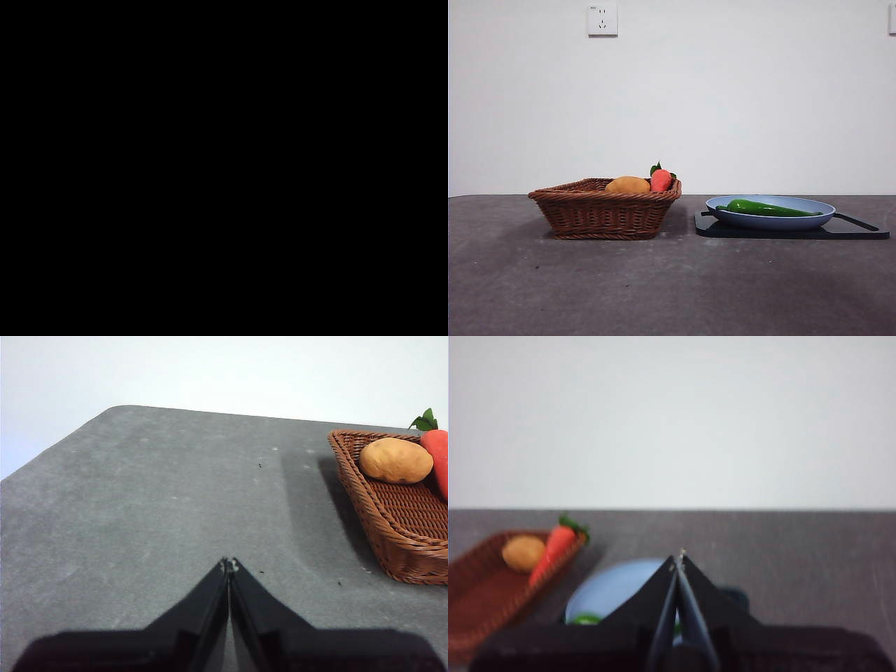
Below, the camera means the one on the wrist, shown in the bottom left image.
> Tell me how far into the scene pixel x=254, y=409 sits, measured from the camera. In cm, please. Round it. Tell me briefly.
I'd estimate 72 centimetres.
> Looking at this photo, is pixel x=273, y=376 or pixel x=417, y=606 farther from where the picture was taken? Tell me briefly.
The farther one is pixel x=273, y=376.
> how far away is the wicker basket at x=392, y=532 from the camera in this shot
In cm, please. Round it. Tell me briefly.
Around 26 centimetres.
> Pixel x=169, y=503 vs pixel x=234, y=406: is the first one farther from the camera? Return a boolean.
False
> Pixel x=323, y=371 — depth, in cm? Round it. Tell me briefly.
I'd estimate 68 centimetres.
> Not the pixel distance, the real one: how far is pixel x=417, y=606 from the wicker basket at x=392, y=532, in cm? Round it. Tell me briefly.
approx 7 centimetres
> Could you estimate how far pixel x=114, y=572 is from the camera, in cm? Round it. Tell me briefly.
28 centimetres, roughly.
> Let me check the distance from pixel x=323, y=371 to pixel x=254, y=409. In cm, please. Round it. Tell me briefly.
Best guess: 16 centimetres.
